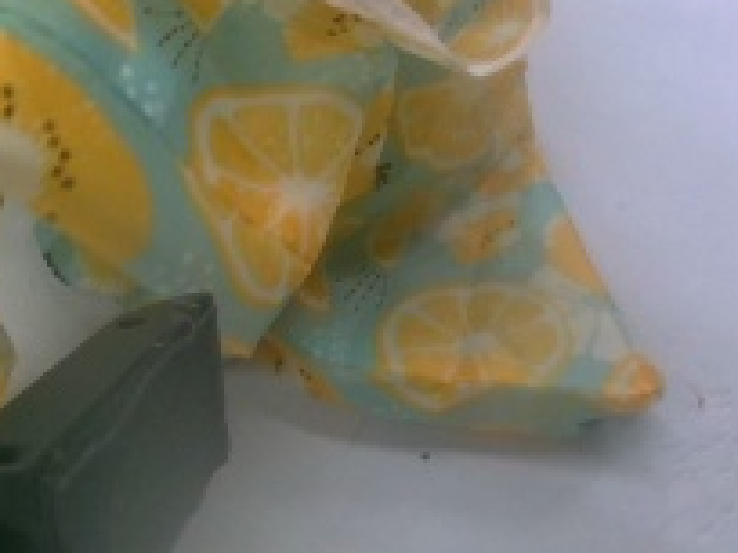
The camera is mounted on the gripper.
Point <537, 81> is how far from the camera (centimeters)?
About 30.4 centimeters.
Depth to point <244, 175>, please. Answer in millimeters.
About 157 millimeters.
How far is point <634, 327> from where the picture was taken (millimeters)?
About 224 millimeters.
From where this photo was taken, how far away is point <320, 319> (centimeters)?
About 21.7 centimeters.
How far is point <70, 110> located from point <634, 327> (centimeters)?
About 15.9 centimeters.
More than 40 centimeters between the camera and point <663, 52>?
No.
